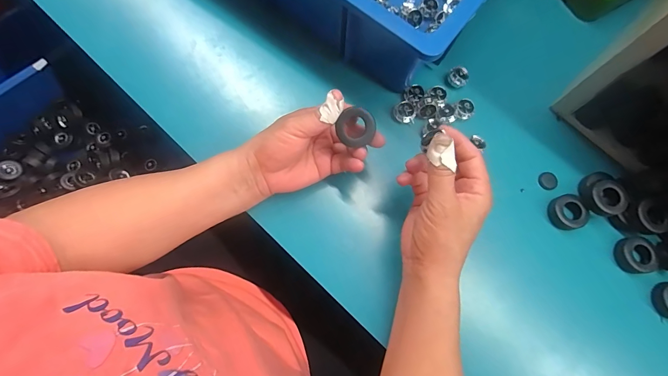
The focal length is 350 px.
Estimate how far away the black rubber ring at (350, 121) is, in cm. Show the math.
Opposite edges: (334, 127), (376, 127)
True size ≈ 4.0 cm
Apparent size = 376 − 334 = 42 px
Distance from the camera = focal length × true size ÷ apparent size = 350 × 4.0 ÷ 42 = 33.3 cm
